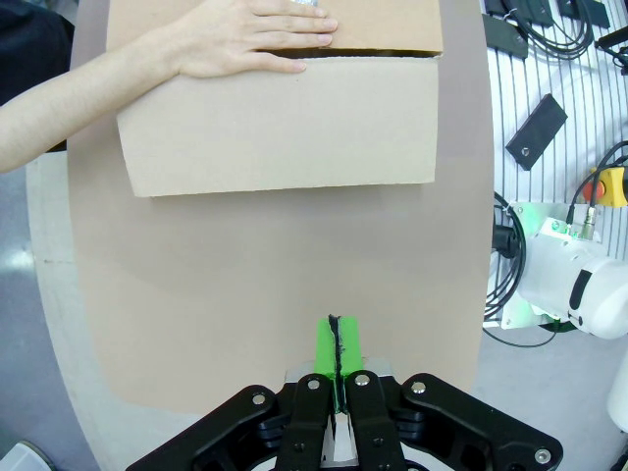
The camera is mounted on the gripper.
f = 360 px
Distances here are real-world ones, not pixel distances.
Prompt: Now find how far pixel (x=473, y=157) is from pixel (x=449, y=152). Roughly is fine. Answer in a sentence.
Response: I get 3 centimeters.

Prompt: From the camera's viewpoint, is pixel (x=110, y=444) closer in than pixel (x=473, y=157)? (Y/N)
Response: N

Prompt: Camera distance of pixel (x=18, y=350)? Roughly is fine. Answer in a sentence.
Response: Its depth is about 153 centimeters.

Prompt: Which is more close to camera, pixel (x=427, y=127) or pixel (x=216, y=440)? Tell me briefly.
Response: Going with pixel (x=216, y=440).

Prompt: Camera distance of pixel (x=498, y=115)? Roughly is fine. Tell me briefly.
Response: 53 centimeters.

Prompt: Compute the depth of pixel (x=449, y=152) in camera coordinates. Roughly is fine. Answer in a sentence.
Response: It's about 41 centimeters away.

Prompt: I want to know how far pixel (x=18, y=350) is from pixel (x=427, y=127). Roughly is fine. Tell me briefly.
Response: Just about 236 centimeters.

